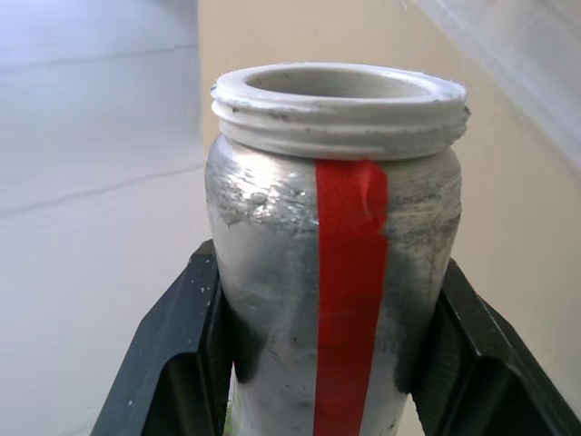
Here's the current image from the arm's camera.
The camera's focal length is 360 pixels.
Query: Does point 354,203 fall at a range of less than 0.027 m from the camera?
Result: no
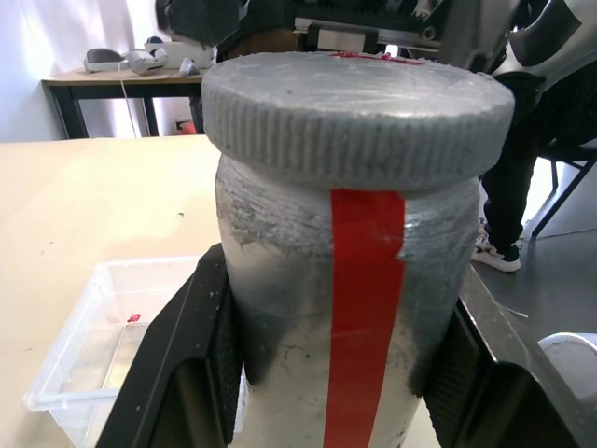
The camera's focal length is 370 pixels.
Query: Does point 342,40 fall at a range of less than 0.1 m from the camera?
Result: no
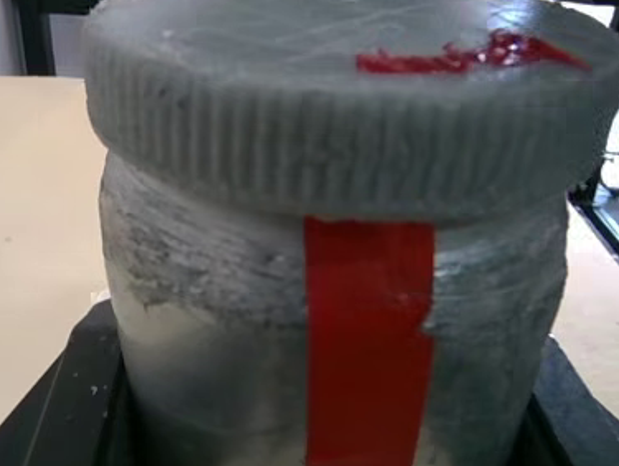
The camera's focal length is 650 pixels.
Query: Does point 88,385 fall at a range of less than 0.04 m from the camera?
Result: no
